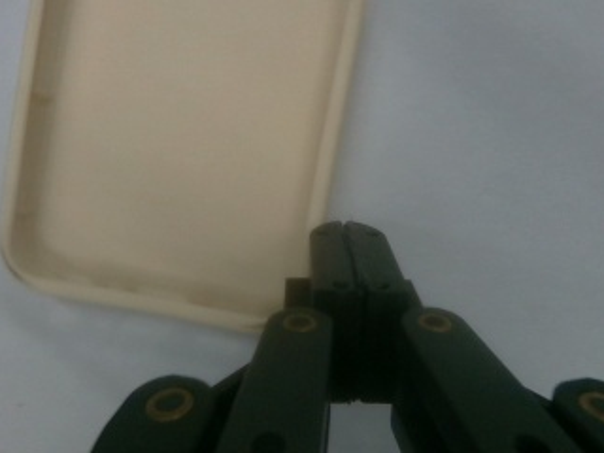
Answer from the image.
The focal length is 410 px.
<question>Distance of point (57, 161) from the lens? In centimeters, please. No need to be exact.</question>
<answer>12</answer>
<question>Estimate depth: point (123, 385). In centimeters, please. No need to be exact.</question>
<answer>12</answer>
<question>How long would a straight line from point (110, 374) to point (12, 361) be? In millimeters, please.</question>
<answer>28</answer>
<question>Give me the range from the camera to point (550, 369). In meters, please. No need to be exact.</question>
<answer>0.11</answer>
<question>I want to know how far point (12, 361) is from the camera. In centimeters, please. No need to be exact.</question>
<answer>12</answer>
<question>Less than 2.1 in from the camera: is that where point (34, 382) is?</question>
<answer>Nope.</answer>
